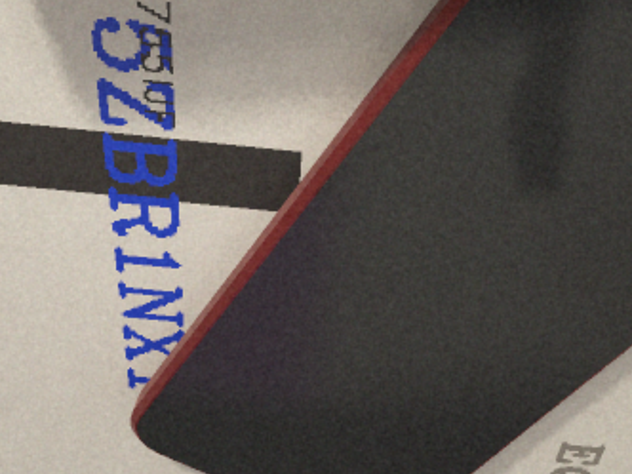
Is it the point at <4, 417> or the phone at <518, 202> that's farther from the camera? -> the point at <4, 417>
Please tell me whether the point at <377, 214> or the point at <490, 6> is farther from the camera. -> the point at <377, 214>
What's the camera depth reading for the point at <284, 217>? -> approximately 14.0 cm
How far is the point at <619, 280> from me, looking through this camera? -> approximately 14.1 cm
Find the depth of the point at <577, 35>. -> approximately 11.4 cm
